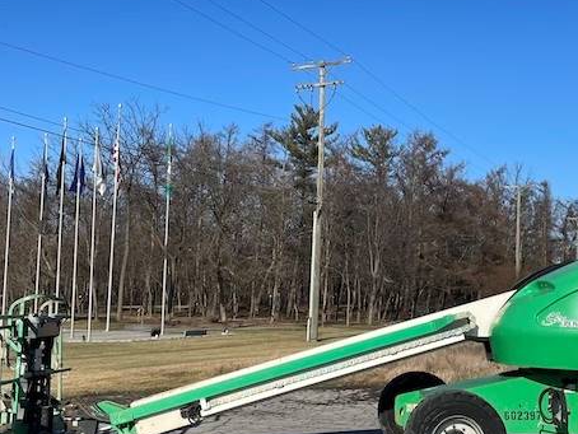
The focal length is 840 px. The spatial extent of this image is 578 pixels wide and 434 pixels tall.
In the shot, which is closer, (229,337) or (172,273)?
(229,337)

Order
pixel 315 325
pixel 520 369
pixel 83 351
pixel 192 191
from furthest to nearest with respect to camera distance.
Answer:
pixel 192 191, pixel 315 325, pixel 83 351, pixel 520 369

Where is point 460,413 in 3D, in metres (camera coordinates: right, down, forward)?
(1.46, 1.67, 7.01)

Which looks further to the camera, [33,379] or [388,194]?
[388,194]

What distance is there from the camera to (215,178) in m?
63.2

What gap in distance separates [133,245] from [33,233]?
403 inches

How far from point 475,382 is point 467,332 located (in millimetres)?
482

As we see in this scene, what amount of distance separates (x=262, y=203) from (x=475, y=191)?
19.2m

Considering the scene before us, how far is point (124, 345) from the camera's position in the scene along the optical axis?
1268 inches

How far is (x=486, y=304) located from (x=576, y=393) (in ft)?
3.92

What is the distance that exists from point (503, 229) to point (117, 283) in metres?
33.3

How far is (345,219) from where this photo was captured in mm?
64932

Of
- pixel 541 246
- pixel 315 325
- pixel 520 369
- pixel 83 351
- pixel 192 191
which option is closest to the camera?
pixel 520 369

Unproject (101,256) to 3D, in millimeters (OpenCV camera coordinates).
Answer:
(-13454, 2858, 61053)

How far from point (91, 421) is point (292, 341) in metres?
25.7

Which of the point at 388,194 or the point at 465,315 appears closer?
the point at 465,315

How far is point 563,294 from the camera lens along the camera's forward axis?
7.20 metres

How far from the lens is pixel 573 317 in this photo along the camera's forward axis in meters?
7.12

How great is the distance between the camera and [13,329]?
28.0ft

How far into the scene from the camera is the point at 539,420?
292 inches

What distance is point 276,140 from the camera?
6829 cm

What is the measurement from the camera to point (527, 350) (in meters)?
7.26

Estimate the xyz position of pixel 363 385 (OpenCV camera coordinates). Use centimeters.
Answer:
(144, 324, 1598)
